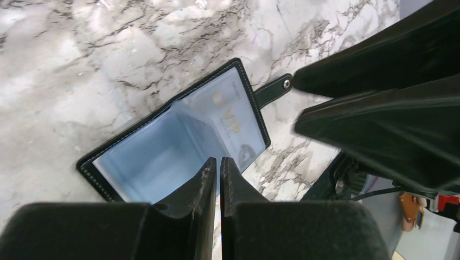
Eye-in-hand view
Operator: Relative to my gripper, is the card holder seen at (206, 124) on the left or the right? Use a full sentence.
Robot: With respect to the fingers, the card holder is located on the left.
Operator: how far forward along the gripper's axis is the card holder relative to the finger tips
No need to be exact. Use a full sentence.
Robot: The axial distance from the jaws to the card holder is 0.05 m.
